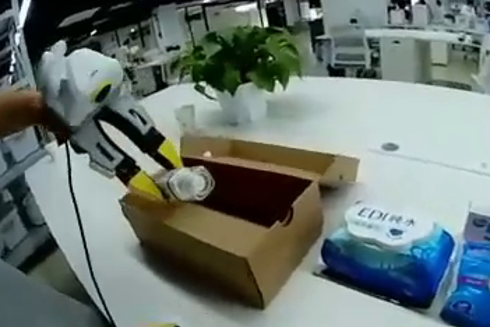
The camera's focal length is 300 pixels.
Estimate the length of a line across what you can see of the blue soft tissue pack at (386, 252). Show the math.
True span ≈ 9.9 cm
Endpoints: (373, 292), (400, 212)
Apparent span = sqrt((400 - 373)^2 + (292 - 212)^2) = 84 px
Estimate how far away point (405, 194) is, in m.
0.475
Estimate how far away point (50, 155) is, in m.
1.125
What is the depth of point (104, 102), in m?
0.251
